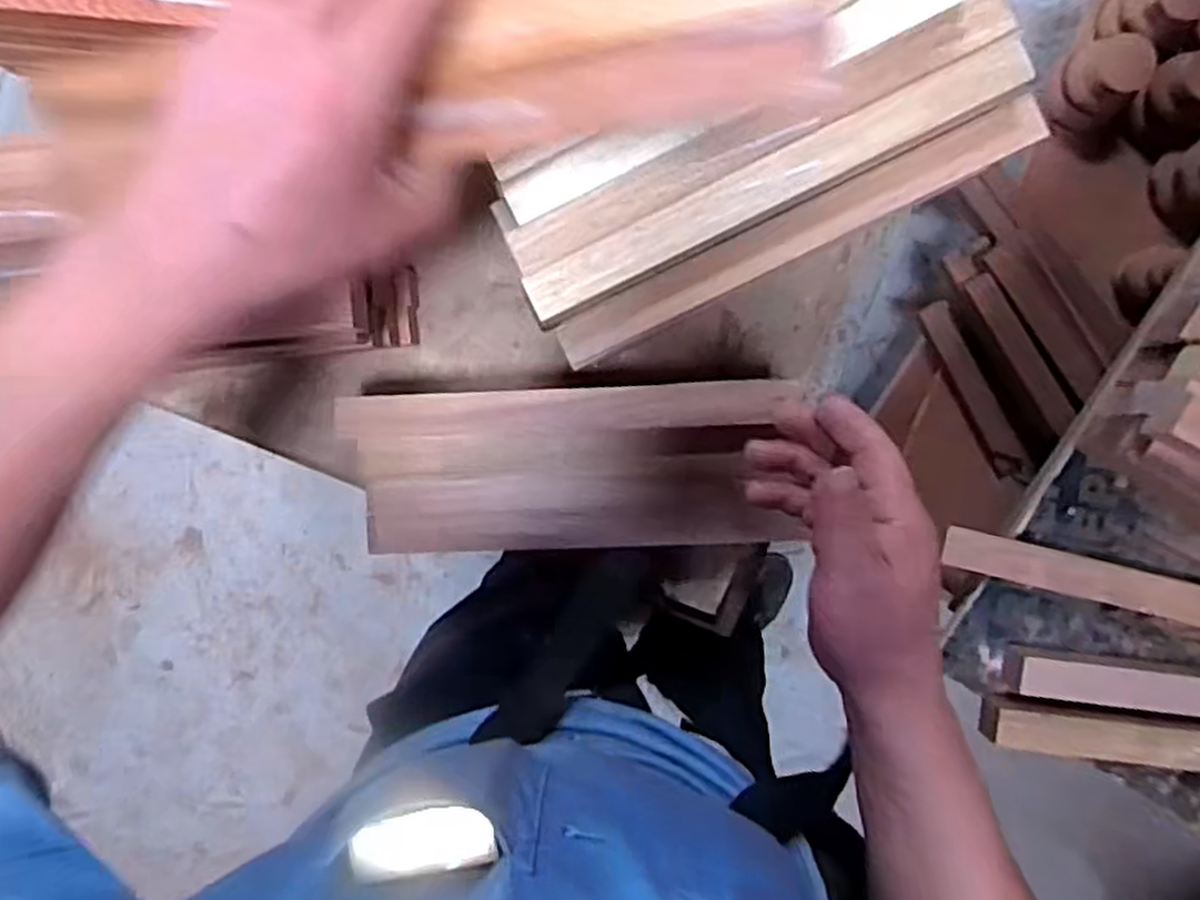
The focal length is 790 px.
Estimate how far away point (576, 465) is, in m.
0.557
